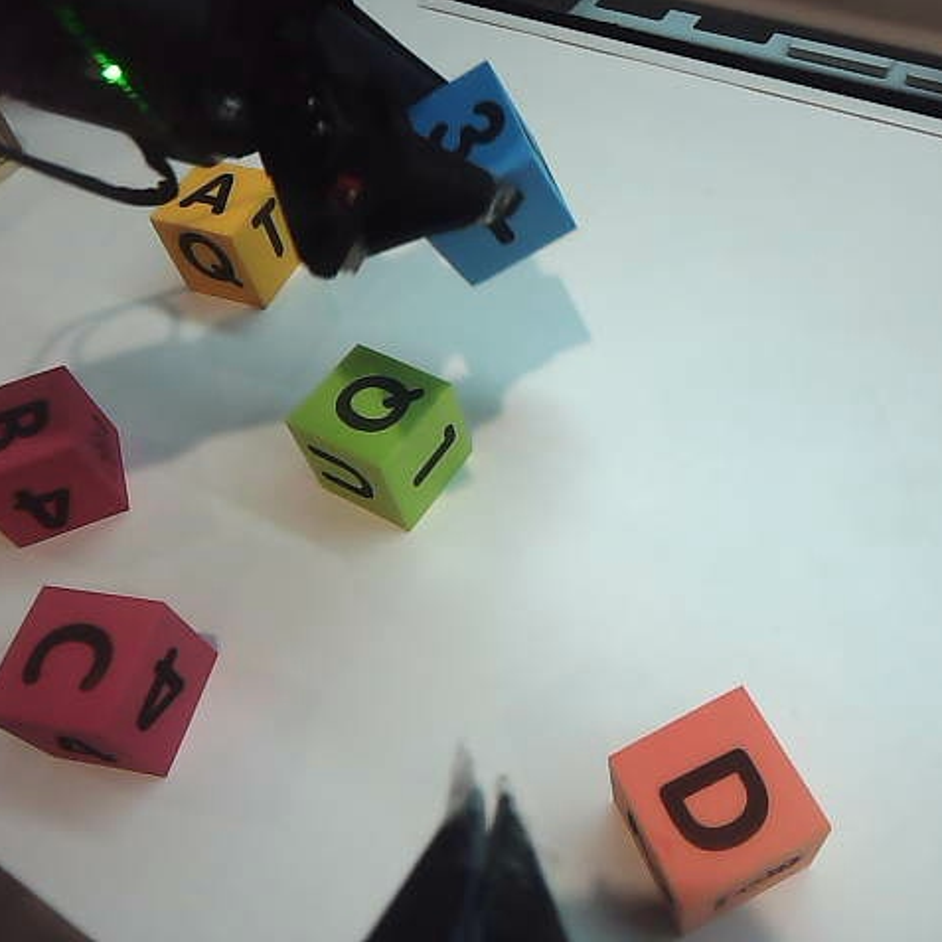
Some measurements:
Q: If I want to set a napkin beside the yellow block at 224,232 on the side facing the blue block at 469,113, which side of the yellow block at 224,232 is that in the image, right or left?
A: Right
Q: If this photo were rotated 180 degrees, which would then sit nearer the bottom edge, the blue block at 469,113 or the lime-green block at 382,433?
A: The blue block
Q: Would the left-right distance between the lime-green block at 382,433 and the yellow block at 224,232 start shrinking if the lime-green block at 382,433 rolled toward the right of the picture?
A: No
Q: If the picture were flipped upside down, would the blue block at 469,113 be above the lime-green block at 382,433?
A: No
